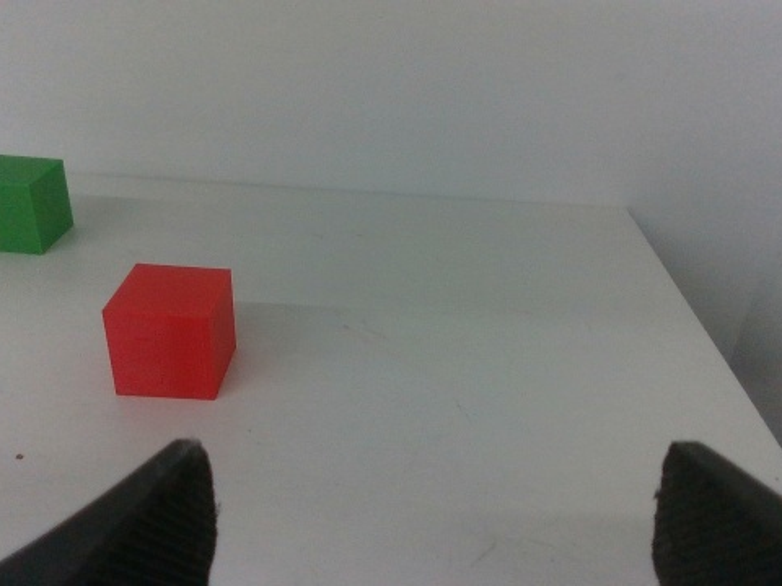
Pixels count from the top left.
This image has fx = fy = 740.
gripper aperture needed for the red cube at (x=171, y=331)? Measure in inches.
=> about 2.8in
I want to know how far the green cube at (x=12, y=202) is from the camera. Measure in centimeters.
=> about 48.9cm
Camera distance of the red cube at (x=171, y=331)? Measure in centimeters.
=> about 35.9cm
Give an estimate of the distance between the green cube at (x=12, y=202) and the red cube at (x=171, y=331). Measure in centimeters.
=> about 21.0cm
